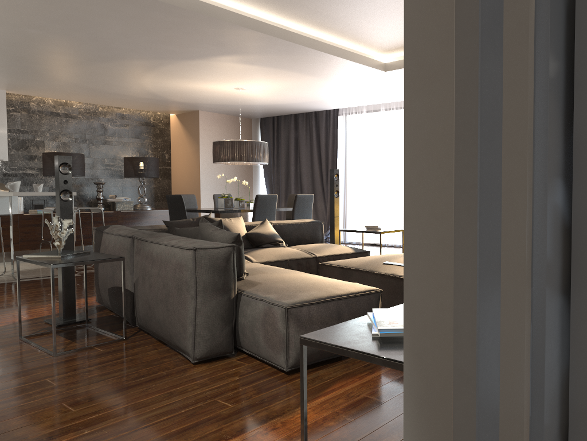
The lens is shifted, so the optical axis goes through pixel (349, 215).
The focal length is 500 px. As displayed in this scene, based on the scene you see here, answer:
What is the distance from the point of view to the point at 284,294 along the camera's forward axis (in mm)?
2892

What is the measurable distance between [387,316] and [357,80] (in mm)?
5648

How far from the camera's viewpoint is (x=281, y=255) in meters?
4.60

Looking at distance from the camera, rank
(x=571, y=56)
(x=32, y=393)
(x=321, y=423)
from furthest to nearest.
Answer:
(x=32, y=393) → (x=321, y=423) → (x=571, y=56)

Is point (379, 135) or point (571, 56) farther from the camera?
point (379, 135)

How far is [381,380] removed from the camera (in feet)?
8.70

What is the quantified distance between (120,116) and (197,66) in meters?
3.82

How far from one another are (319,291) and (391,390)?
2.39ft

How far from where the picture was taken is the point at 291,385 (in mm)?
2592

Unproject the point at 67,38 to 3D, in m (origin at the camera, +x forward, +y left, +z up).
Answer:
(4.94, 2.76, 1.73)

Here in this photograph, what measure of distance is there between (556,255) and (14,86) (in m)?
8.42

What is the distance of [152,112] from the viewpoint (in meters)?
9.60

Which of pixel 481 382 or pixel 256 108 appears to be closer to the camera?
pixel 481 382

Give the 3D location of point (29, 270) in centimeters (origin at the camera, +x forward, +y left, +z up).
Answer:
(648, 411, -70)

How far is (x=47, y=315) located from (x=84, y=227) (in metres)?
4.35

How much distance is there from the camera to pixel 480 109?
0.53 m

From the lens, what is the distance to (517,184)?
0.65 m

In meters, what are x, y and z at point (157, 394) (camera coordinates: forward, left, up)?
(2.48, 0.94, -0.88)

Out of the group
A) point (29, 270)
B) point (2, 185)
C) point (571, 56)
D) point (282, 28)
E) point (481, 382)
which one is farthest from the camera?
point (2, 185)

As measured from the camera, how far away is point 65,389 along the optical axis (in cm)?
255

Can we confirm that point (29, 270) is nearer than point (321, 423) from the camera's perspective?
No

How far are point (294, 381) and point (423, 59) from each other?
6.89 ft

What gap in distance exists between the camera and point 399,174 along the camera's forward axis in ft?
29.6
